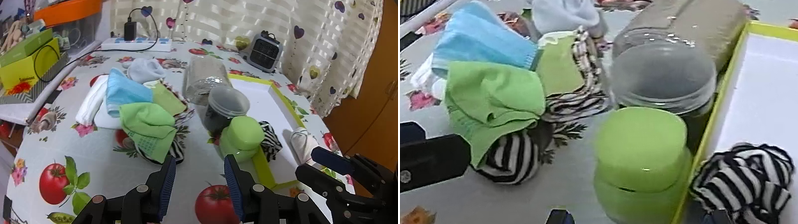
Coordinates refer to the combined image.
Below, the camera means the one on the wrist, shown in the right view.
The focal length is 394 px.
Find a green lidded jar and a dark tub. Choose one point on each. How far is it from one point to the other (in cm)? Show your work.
Green lidded jar: pixel (640, 164), depth ≈ 19.9 cm
Dark tub: pixel (662, 81), depth ≈ 24.8 cm
Offset across the image ≈ 5.0 cm
Depth offset = 24.8 - 19.9 = 4.9 cm
Straight-line distance = √(offset across the image² + depth offset²) = √(5.0² + 4.9²) = 7.0 cm
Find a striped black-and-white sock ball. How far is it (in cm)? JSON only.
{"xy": [745, 189], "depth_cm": 20.9}
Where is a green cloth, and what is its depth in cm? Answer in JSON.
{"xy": [494, 94], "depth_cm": 29.6}
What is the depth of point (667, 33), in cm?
28.9
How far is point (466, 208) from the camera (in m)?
0.253
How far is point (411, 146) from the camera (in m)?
0.140
